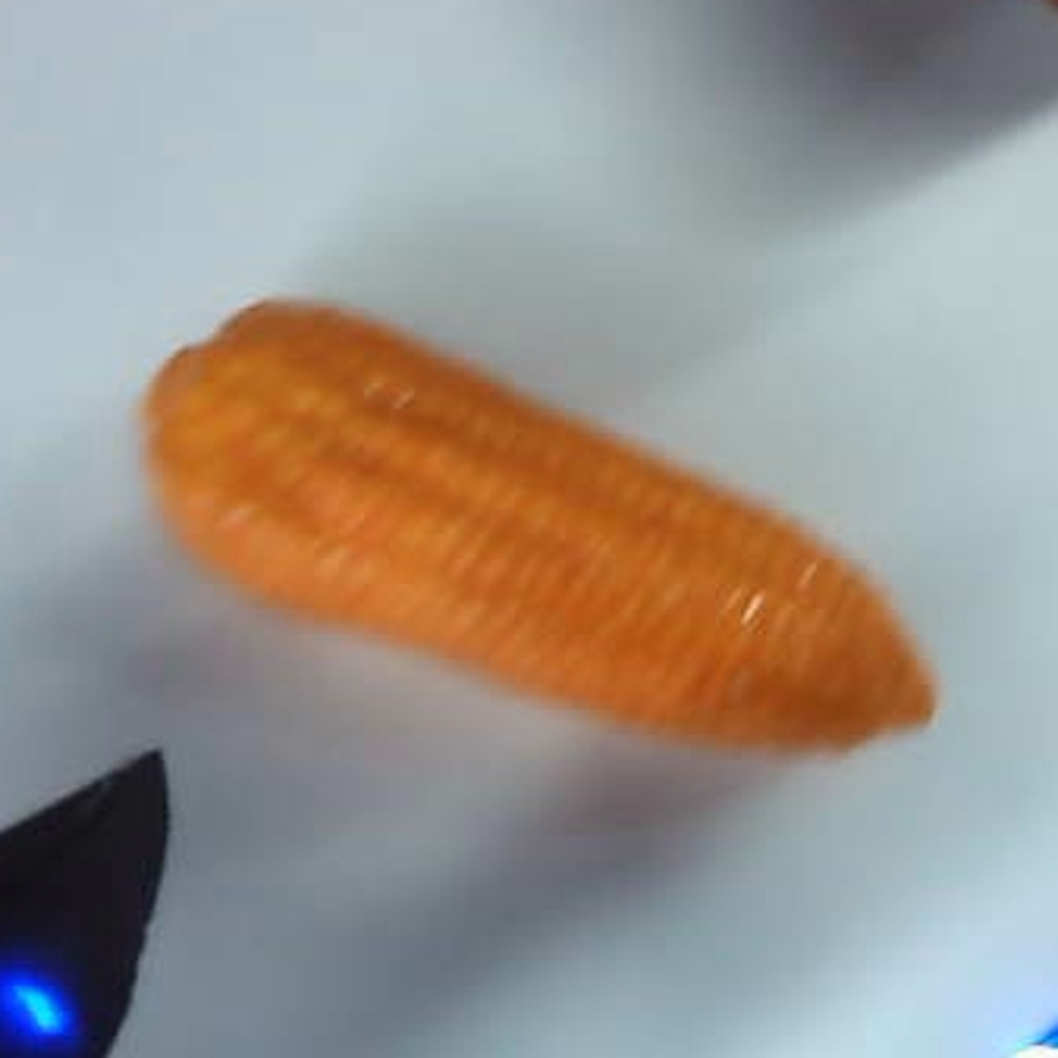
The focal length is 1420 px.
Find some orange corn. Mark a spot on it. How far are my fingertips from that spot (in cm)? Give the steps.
Where the fingertips would meet: at (638, 798), depth: about 13.3 cm
Orange corn: at (387, 494), depth: about 21.4 cm
Forward = object depth - fingertip depth = 21.4 - 13.3 = 8.1 cm
Right of the fingertips: about -3.8 cm
Down from the fingertips: about -2.9 cm
Straight-line distance = sqrt(forward^2 + right^2 + down^2) = sqrt(8.1^2 + (-3.8)^2 + (-2.9)^2) = 9.4 cm
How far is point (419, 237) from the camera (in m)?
0.279
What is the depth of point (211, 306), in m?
0.273
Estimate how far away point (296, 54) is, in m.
0.288
